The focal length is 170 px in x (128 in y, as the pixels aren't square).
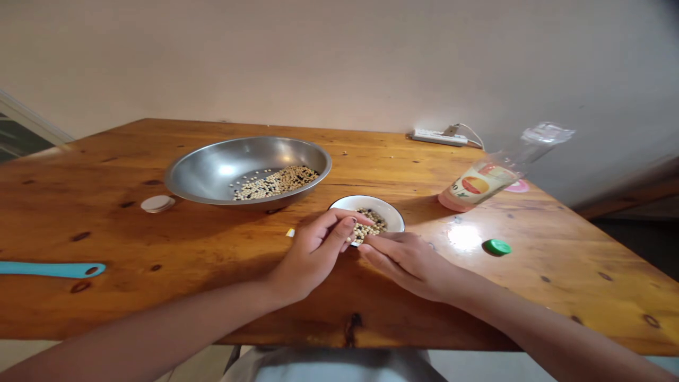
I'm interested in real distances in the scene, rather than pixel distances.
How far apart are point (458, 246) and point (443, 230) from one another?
0.035 m

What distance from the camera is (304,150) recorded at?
33.2 cm

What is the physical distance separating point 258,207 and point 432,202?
33.5cm

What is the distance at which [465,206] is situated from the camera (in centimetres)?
30.6

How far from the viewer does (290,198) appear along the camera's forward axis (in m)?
0.318

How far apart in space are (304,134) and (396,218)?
1.592ft

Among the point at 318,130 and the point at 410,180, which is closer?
the point at 410,180

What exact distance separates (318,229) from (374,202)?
0.490ft

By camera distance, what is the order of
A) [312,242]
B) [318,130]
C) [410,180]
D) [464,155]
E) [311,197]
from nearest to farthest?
[312,242] → [311,197] → [410,180] → [464,155] → [318,130]

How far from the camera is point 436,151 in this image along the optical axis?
51.6 cm

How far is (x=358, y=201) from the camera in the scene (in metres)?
0.277

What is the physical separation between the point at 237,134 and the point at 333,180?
40.6 centimetres

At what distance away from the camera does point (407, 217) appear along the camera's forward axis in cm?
30.1

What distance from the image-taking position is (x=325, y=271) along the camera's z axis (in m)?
0.152

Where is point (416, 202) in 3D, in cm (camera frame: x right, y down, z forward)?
(16.6, 3.0, 33.0)

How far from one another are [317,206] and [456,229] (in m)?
0.247

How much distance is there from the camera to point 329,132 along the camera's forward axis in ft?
1.969

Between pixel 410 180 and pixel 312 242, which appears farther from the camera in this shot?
pixel 410 180

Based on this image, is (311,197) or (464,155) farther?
(464,155)

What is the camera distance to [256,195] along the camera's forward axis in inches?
12.36

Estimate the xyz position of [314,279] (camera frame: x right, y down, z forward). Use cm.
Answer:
(-1.7, 10.5, 14.9)

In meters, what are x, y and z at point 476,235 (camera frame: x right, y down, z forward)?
(0.242, 0.099, 0.280)

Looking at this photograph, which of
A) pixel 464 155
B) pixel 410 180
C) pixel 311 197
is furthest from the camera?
pixel 464 155
